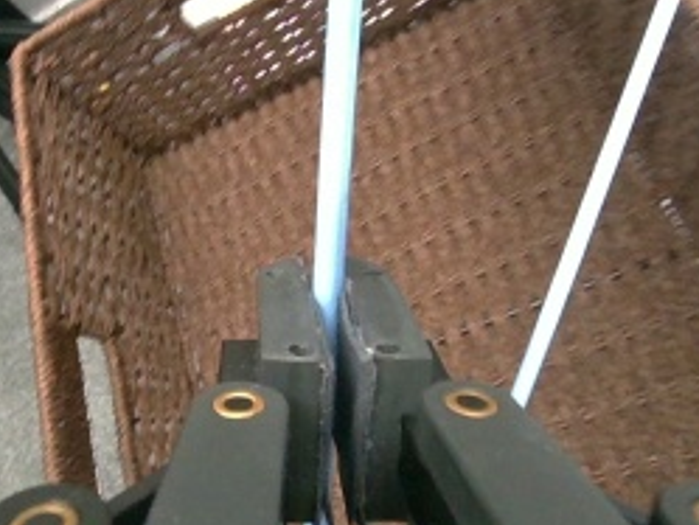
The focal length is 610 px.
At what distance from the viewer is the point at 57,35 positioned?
29.4cm

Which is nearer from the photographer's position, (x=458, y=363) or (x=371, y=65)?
(x=458, y=363)

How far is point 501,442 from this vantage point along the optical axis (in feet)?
0.217

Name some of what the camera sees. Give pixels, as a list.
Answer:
- blue wire (335, 189)

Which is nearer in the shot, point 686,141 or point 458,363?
point 686,141

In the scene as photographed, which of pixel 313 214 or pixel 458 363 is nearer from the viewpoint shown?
pixel 458 363

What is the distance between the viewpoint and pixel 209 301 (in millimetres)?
351

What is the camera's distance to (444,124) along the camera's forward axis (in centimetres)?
34.0

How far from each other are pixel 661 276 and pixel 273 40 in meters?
0.231

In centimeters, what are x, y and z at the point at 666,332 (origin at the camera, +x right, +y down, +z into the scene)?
(13.3, 3.0, 28.2)

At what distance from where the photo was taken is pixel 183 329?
35.0cm

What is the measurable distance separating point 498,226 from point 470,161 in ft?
0.128

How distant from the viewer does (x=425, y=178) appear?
33.5cm

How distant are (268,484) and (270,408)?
0.013 m

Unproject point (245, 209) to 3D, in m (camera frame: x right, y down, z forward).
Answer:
(-0.063, -0.032, 0.362)

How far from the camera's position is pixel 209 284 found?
1.163 ft

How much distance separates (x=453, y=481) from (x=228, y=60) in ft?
1.078

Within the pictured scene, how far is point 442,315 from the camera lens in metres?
0.310
